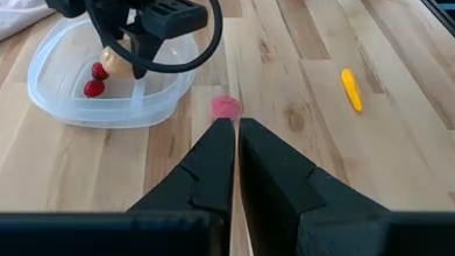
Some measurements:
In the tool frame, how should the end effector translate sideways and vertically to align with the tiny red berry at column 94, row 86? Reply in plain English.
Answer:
It's 13.9 cm left and 10.5 cm down in the gripper's frame.
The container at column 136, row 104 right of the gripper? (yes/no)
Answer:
no
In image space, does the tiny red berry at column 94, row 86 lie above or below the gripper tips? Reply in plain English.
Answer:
In the photo, the tiny red berry at column 94, row 86 is above the gripper tips.
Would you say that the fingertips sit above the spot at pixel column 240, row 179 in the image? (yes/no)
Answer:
Yes.
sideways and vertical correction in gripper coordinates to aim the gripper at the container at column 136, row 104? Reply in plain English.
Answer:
To line the gripper up with the container at column 136, row 104 in its own frame, it should move 8.4 cm left and 10.8 cm down.
